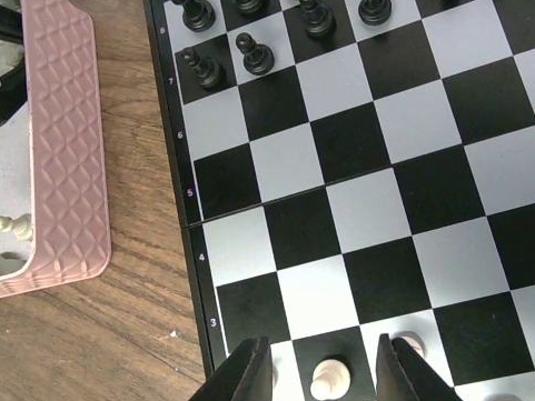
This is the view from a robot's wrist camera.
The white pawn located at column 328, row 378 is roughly 16 mm across.
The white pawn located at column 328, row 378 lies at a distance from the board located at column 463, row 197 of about 95 mm.
